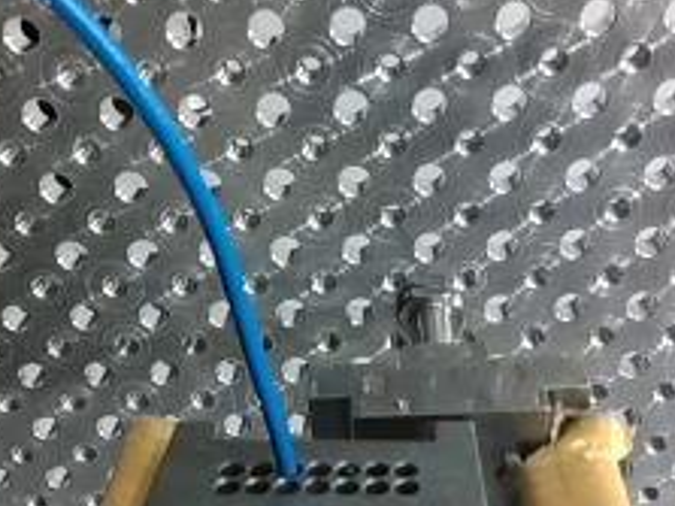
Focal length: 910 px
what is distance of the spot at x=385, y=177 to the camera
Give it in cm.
It's about 24.3cm away.

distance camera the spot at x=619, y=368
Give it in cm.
The depth is 26.5cm.

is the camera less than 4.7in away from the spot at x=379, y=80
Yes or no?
No.

